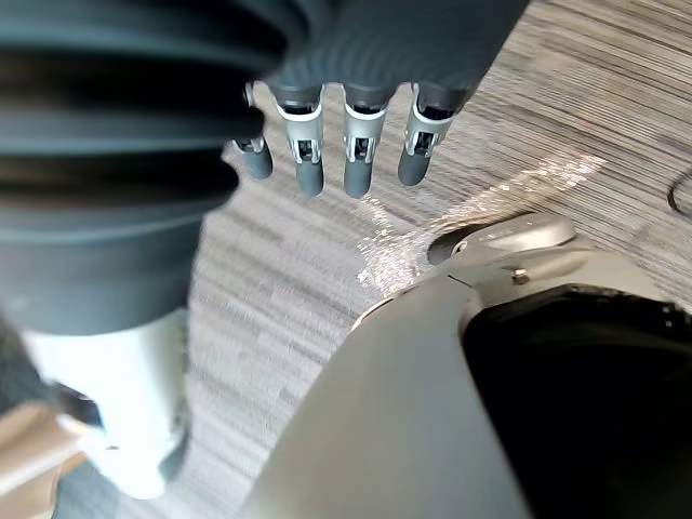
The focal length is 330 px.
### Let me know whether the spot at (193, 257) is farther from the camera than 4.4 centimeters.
Yes.

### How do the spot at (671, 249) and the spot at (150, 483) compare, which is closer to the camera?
spot at (150, 483)

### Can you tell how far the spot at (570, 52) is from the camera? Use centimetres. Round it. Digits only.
50

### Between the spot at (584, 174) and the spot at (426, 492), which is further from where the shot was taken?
spot at (584, 174)

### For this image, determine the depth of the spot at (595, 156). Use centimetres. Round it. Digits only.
50

